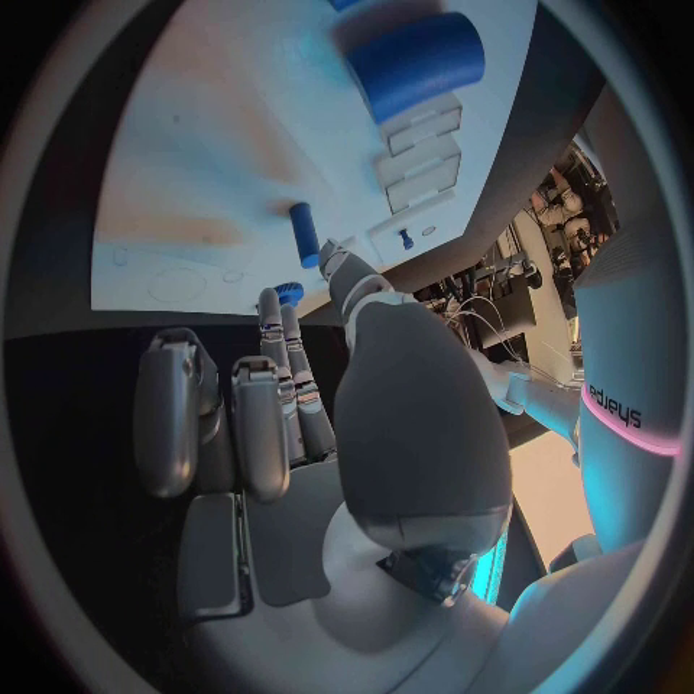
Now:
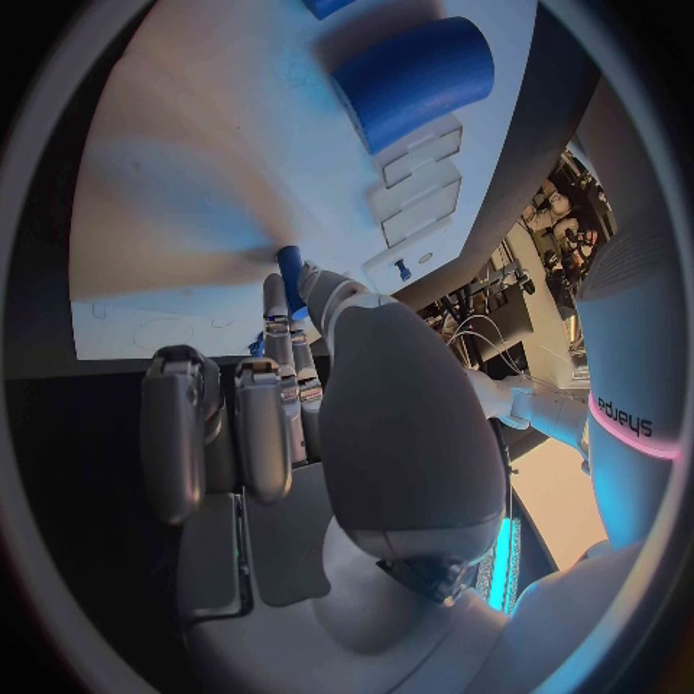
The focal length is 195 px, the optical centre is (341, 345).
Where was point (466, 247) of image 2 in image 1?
[470, 227]
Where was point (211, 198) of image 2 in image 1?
[236, 153]
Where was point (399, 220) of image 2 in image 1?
[403, 188]
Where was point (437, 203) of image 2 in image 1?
[438, 174]
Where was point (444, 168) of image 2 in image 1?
[445, 142]
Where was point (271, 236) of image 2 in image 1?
[285, 193]
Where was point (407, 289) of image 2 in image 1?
[411, 263]
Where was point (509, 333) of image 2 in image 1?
[512, 322]
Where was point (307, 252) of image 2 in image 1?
[316, 211]
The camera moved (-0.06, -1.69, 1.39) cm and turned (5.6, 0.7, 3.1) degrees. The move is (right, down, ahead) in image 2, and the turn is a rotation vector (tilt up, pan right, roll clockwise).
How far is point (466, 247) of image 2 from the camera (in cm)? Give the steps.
Match in image 1: (470, 227)
Lens distortion: too large to triangulate
Depth: about 30.9 cm
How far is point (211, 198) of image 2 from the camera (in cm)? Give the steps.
Match in image 1: (236, 153)
Lens distortion: too large to triangulate
Depth: about 7.5 cm
